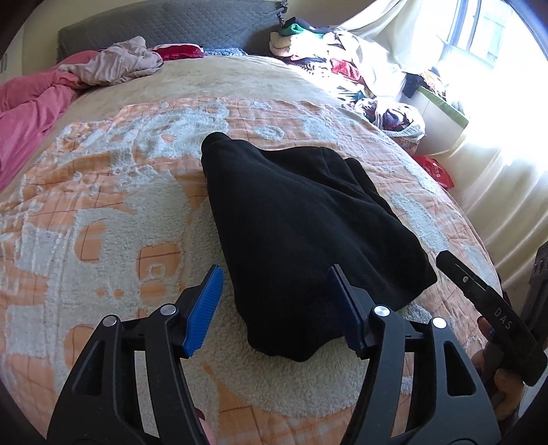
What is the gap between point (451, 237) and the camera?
11.42 inches

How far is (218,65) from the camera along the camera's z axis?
2.920 feet

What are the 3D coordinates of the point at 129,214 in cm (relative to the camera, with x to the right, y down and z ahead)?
(-17.0, -0.5, 20.8)

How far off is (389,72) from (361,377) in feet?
6.552

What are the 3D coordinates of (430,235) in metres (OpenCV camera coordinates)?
(0.259, 0.028, 0.276)

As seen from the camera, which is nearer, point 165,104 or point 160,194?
point 160,194

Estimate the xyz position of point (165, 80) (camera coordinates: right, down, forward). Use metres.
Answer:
(-0.425, -0.543, 0.620)

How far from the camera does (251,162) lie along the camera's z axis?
0.714ft

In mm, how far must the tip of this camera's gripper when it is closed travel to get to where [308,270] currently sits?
23

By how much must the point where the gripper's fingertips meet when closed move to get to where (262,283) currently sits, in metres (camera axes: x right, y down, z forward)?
(-0.006, 0.007, 0.000)

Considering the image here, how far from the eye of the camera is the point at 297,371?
13.7 cm

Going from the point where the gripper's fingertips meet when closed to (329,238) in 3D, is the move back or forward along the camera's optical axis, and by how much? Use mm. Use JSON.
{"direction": "forward", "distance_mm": 26}

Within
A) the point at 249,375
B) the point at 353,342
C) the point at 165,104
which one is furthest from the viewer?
the point at 165,104

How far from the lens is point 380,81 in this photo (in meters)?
1.315

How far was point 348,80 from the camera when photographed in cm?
132.8

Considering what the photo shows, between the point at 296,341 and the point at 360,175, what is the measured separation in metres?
0.223

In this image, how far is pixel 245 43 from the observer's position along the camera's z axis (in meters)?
1.364

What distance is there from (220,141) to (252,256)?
159 millimetres

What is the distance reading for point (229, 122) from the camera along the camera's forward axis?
397 mm

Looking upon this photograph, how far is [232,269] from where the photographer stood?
15.2cm

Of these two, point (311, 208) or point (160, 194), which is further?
point (160, 194)

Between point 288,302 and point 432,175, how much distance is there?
5.092 ft

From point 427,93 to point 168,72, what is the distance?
189.4 cm

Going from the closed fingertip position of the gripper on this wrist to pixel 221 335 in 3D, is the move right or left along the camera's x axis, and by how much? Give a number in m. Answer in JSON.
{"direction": "left", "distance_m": 0.042}

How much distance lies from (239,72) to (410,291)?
1.012 meters

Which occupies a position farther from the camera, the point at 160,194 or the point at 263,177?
the point at 160,194

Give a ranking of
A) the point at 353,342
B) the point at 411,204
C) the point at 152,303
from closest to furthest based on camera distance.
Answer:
the point at 353,342, the point at 152,303, the point at 411,204
